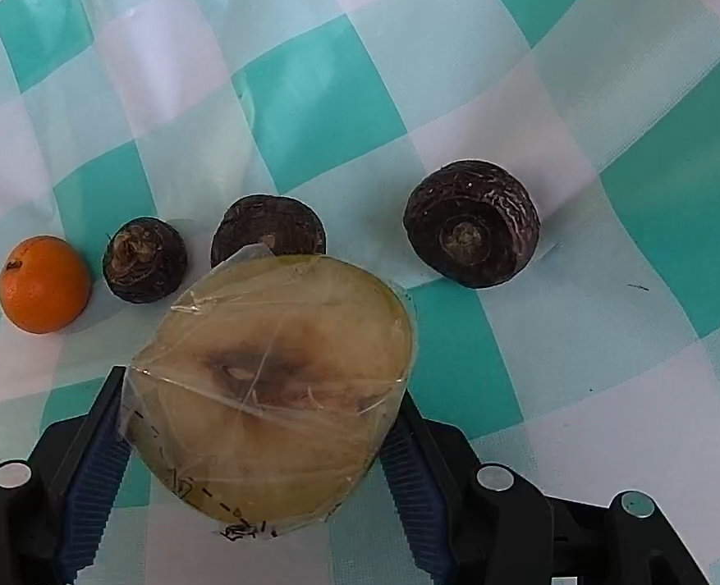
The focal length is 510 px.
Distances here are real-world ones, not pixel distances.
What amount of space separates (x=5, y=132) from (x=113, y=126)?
0.234 ft

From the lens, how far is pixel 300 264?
116mm

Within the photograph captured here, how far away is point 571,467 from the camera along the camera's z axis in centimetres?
11.8

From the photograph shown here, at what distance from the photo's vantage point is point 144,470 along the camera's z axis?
149 mm

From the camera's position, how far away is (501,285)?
15.5 cm

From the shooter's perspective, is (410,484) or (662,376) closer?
(410,484)

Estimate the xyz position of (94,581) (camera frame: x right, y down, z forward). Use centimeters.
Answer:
(-7.8, 9.4, 12.5)

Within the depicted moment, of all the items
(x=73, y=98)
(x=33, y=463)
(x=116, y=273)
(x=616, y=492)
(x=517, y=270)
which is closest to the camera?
(x=33, y=463)

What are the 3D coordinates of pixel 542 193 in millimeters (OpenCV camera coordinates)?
(54, -28, 140)

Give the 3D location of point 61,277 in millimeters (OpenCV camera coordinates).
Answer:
(-127, -5, 189)

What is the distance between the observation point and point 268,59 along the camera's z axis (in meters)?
0.189

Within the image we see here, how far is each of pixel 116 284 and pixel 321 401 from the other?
0.426ft

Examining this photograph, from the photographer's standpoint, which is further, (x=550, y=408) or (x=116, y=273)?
(x=116, y=273)

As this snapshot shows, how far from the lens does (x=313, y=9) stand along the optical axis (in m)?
0.182

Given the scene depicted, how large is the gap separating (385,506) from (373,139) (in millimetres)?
129

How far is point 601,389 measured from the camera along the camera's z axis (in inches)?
5.01

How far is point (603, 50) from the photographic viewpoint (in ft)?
0.403

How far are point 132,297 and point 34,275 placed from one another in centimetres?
4.7

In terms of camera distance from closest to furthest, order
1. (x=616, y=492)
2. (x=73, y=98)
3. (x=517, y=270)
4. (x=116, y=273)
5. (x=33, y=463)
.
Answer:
(x=33, y=463) < (x=616, y=492) < (x=517, y=270) < (x=116, y=273) < (x=73, y=98)

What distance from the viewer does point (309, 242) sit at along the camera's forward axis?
168mm

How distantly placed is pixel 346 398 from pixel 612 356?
0.082 metres

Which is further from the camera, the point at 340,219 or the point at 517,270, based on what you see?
the point at 340,219
